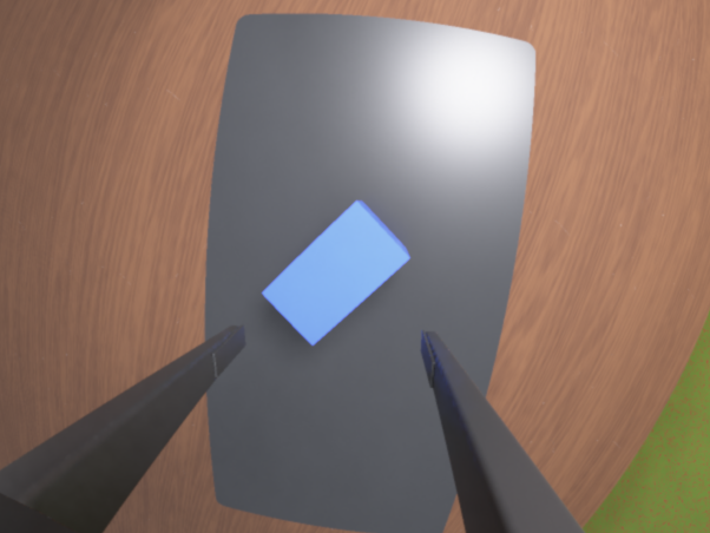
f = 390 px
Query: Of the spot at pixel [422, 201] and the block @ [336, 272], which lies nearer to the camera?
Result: The block @ [336, 272] is closer to the camera.
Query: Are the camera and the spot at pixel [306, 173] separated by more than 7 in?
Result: yes
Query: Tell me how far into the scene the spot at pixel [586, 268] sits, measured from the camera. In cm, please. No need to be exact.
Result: It's about 29 cm away.
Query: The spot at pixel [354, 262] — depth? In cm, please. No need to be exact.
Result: Around 25 cm.
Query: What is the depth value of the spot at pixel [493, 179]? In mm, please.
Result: I'd say 282 mm.
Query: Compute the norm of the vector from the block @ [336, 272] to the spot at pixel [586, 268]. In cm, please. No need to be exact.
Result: They're about 21 cm apart.
